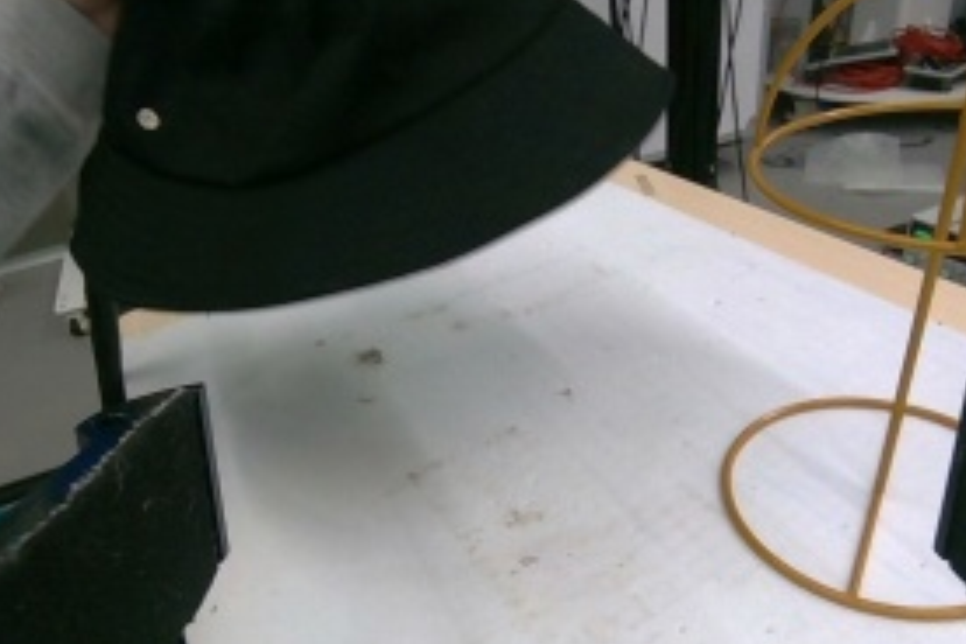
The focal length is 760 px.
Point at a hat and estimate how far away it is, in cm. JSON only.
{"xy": [365, 110], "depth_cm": 31.3}
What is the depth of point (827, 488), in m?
0.40
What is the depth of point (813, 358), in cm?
50.1
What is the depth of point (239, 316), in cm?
65.7
